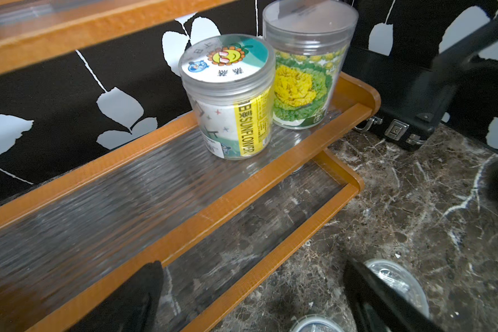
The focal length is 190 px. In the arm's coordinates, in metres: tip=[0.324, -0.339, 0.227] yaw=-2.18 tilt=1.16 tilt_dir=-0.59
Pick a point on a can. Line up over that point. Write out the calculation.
Can: pixel (227, 66)
Going straight down, the gripper lands at: (260, 307)
Gap right in the picture ≈ -0.019 m
Gap up in the picture ≈ 0.128 m
Picture right, in the arm's axes = (cos(yaw), sin(yaw)) = (cos(-2.18), sin(-2.18)) = (-0.572, -0.820)
Picture up, in the arm's axes = (-sin(yaw), cos(yaw)) = (0.820, -0.572)
Move = gap right × picture right + gap up × picture up = -0.019 × (-0.572, -0.820) + 0.128 × (0.820, -0.572) = (0.116, -0.058) m
Goal = tip + move = (0.324, -0.339) + (0.116, -0.058) = (0.440, -0.397) m
Distance to move = √(0.116² + (-0.058)²) = 0.130 m
Already lined up (within 0.02 m)? 0.130 ≥ 0.02, so no
